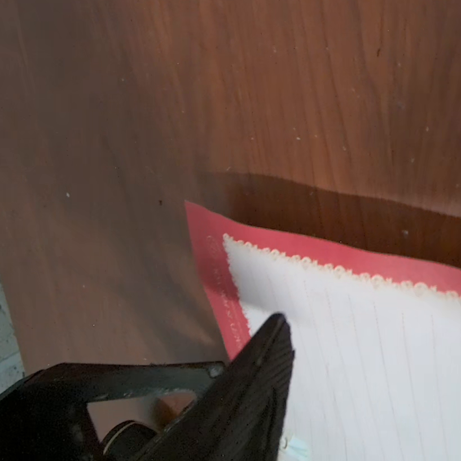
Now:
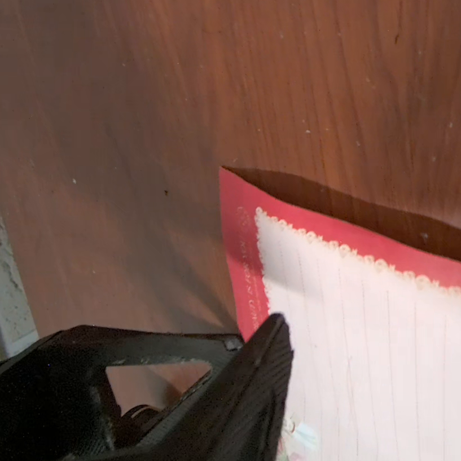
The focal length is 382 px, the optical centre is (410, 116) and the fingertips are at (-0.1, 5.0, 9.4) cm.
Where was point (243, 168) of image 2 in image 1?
[236, 176]
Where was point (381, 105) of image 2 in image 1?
[365, 112]
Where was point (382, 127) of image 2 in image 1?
[366, 132]
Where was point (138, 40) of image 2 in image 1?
[138, 57]
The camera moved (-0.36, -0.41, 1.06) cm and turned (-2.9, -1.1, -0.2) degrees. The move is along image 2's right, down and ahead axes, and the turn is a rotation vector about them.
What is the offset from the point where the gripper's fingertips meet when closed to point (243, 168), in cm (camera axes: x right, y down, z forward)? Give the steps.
Match in image 1: (236, 176)
Lens distortion: small
With the camera's turn undone = (236, 176) rotated by (2.9, 1.1, 0.2) degrees = (246, 155)
Parallax in y = 155 - 168 = -13 px
Pixels from centre = 155 - 116 = 39 px
Depth = (focal length · move down - pixels from centre · move ahead) / parallax = (382 · (-0.41) - 39 · 1.06) / (-13) = (-156.62 - 41.34) / (-13) = -197.96 / (-13) = 15.2 cm
Right of the camera ≈ -6.6 cm
Down from the camera ≈ 1.9 cm
Offset = (right, down, depth) - fingertips = (-6.6, 1.9, 15.2) - (-0.1, 5.0, 9.4) = (-6.5, -3.1, 5.8) cm
Would closing now pinch that exact spot? no
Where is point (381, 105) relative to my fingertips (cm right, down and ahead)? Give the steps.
Match in image 1: (365, 112)
Lens distortion: small, but non-square pixels can throw off triangulation
Depth ≈ 10.9 cm
Right of the camera = (x - centre x) · depth / focal length = (381 - 410) · 10.9 / 382 = -0.8 cm
Down from the camera = (y - centre y) · depth / focal length = (105 - 116) · 10.9 / 382 = -0.3 cm
Offset = (right, down, depth) - fingertips = (-0.8, -0.3, 10.9) - (-0.1, 5.0, 9.4) = (-0.7, -5.3, 1.5) cm
Would closing now pinch that exact spot? no
